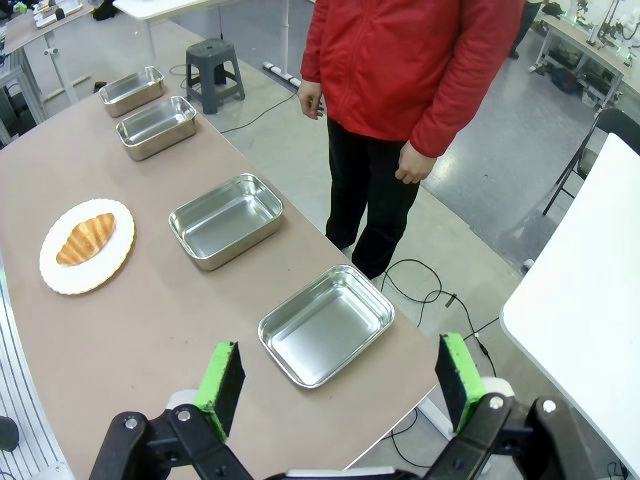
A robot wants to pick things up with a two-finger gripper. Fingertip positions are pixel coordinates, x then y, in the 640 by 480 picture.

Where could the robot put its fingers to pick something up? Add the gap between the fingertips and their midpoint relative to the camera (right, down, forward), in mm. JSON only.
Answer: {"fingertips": [[316, 273], [337, 301]], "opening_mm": 60, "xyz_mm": [10, 64, 580]}

